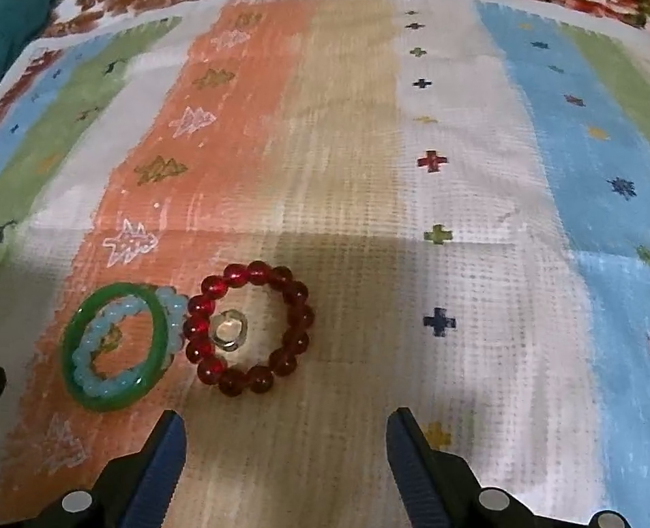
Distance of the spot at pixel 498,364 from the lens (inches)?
7.3 inches.
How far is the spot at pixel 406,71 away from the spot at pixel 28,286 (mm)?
352 millimeters.
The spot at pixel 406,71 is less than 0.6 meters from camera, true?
Yes.
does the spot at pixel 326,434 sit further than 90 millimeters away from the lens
Yes.
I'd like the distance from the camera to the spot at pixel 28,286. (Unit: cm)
24.2 centimeters.
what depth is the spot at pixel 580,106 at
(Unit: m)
0.305 meters.
